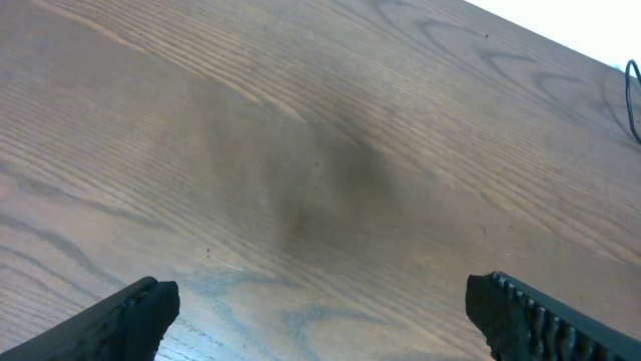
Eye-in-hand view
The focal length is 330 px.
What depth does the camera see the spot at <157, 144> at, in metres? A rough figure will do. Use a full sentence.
The spot at <157, 144> appears at a camera distance of 0.37 m.
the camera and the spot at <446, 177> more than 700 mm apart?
No.
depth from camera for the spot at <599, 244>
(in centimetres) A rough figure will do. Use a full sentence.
The estimated depth of the spot at <599, 244> from the camera is 42 cm.
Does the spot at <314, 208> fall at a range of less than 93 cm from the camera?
Yes.
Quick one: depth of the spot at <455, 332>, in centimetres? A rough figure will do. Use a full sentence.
From where the picture was taken, the spot at <455, 332> is about 35 cm away.
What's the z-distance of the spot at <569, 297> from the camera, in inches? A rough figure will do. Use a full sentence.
The spot at <569, 297> appears at a camera distance of 15 in.
